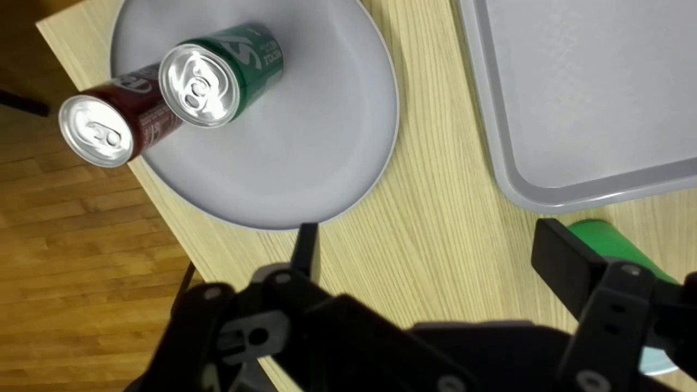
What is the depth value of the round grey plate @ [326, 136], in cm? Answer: 37.7 cm.
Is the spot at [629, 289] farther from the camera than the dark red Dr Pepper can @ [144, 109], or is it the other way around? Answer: The dark red Dr Pepper can @ [144, 109], I'd say.
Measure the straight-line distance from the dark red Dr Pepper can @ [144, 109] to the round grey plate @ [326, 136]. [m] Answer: About 0.154 m apart.
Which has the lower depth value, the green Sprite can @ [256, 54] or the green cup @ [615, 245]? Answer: The green Sprite can, it seems.
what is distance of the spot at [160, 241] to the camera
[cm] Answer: Somewhere near 143.7 cm.
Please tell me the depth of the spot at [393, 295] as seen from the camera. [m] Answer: Somewhere near 0.469 m.
